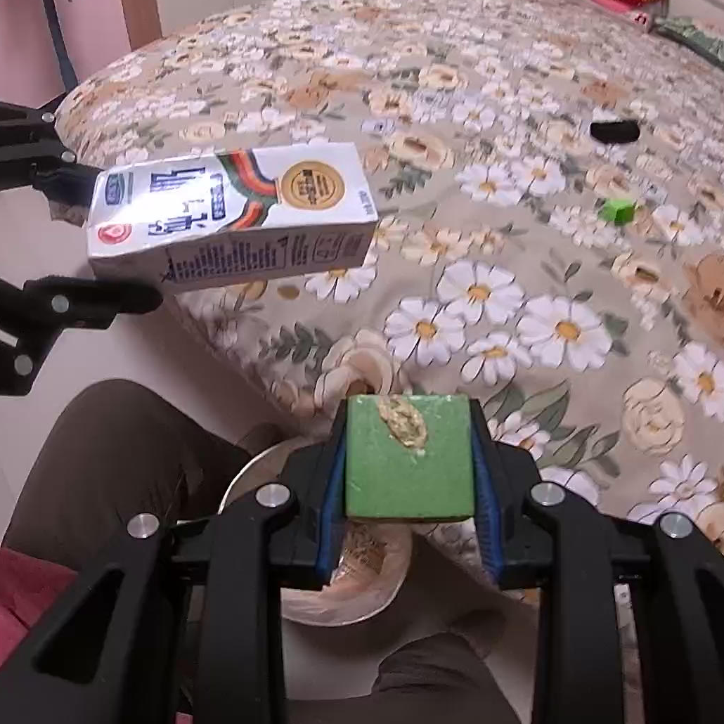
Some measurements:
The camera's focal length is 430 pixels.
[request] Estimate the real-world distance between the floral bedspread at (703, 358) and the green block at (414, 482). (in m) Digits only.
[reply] 0.383
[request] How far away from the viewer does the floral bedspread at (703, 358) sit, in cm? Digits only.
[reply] 34.6
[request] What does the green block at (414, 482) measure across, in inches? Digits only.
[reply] 1.1
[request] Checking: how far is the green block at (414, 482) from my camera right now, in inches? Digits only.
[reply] 3.6
